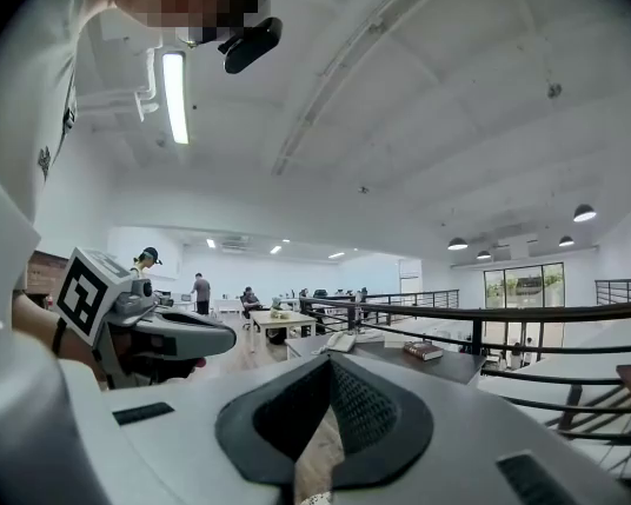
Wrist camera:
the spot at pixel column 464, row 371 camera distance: 0.60 meters
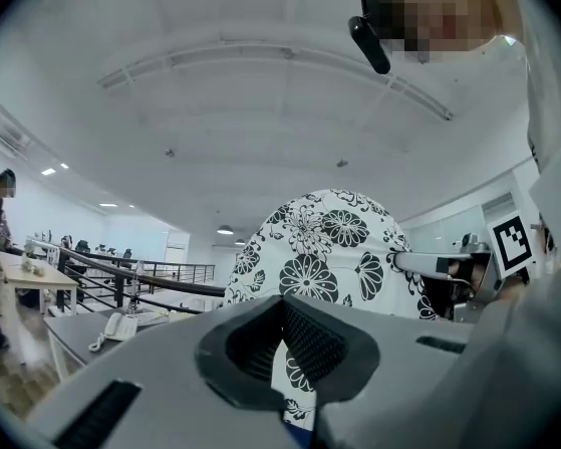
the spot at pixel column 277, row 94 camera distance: 1.87 meters
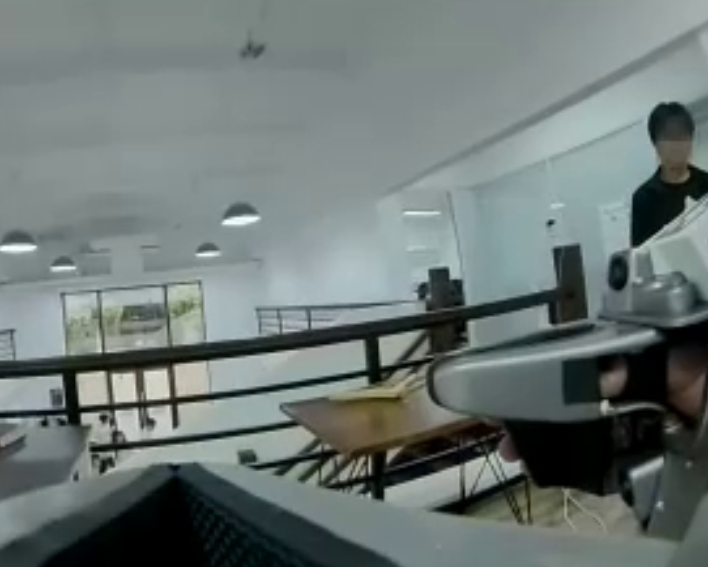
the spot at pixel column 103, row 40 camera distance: 2.58 meters
